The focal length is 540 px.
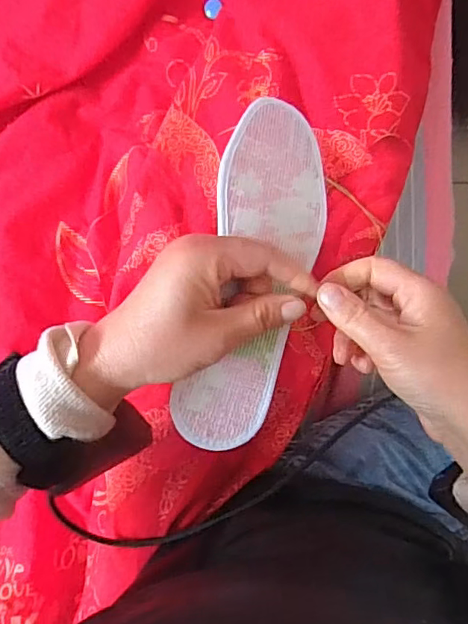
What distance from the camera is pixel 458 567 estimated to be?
0.294 metres

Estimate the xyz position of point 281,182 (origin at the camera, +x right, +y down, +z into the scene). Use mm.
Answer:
(33, -91, 374)

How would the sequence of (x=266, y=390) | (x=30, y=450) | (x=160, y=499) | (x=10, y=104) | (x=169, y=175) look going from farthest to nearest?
(x=10, y=104) → (x=169, y=175) → (x=160, y=499) → (x=266, y=390) → (x=30, y=450)

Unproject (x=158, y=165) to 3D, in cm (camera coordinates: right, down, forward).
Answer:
(-6.3, -12.3, 45.4)

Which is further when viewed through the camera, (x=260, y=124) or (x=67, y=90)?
(x=67, y=90)

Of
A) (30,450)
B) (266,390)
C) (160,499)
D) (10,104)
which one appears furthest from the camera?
(10,104)

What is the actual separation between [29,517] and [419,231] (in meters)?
0.453

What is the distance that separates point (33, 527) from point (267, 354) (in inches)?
10.82

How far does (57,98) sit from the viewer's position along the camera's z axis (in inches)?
19.97

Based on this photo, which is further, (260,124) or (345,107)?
(345,107)

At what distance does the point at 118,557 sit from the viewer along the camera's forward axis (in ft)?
1.353

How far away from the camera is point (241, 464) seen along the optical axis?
0.424 metres

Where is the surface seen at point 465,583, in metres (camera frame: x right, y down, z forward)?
(0.120, 0.141, 0.274)

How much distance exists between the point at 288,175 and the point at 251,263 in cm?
10.1

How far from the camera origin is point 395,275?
1.057 ft

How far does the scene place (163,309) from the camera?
294 millimetres

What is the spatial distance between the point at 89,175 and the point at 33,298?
0.413ft

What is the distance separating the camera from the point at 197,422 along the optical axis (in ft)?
1.123

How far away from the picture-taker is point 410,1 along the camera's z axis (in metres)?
0.446

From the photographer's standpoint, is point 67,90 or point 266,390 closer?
point 266,390

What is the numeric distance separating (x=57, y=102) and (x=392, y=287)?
366 millimetres

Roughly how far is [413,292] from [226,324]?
4.41 inches

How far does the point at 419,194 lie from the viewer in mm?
542
